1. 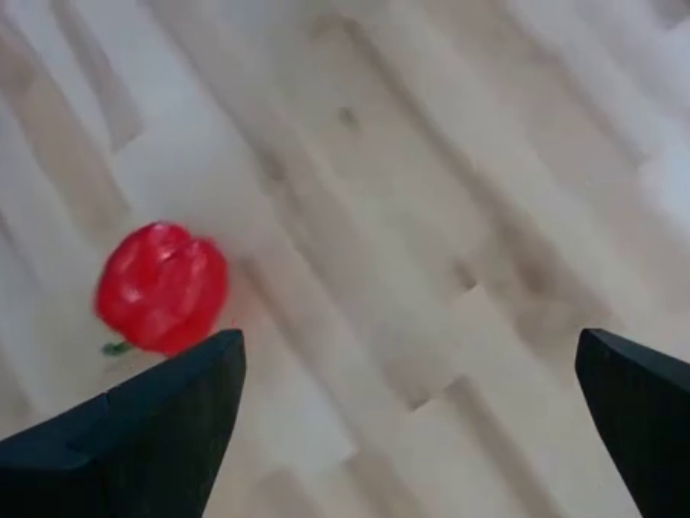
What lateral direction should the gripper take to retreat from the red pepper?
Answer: Right
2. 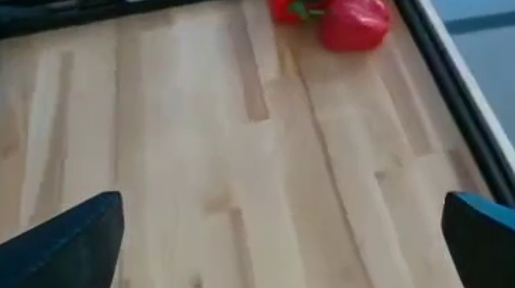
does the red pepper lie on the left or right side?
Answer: Right
